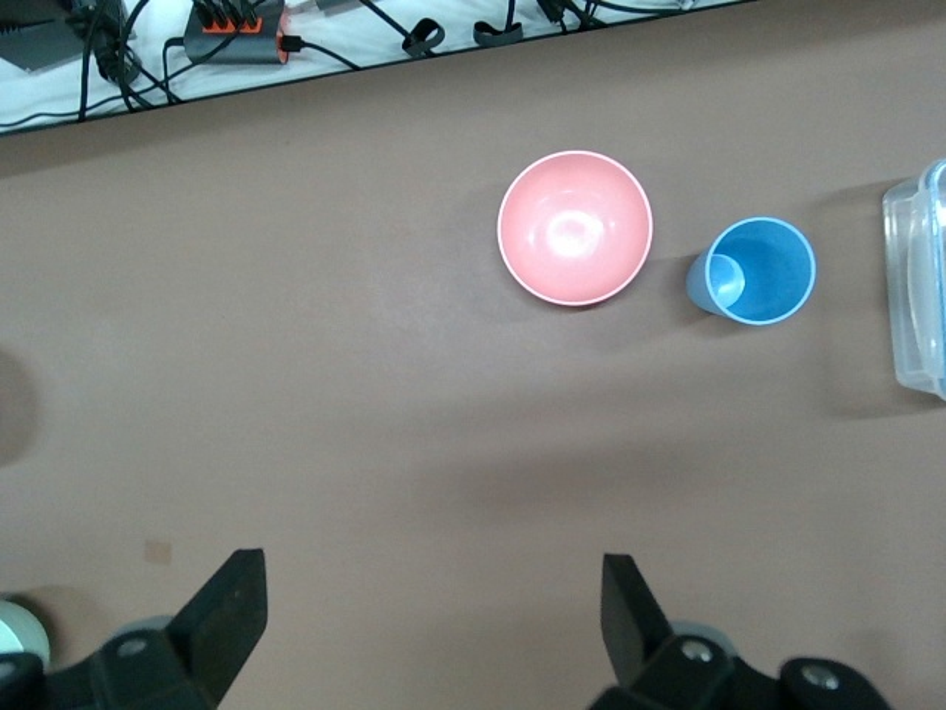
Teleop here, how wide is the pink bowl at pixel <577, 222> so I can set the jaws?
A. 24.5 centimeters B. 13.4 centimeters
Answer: B
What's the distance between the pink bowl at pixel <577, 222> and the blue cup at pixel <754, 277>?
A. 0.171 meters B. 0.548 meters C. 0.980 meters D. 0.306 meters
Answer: A
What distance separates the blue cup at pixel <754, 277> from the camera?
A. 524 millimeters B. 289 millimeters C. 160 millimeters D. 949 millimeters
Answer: A
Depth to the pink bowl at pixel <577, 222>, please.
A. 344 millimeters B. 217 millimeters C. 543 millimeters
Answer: C
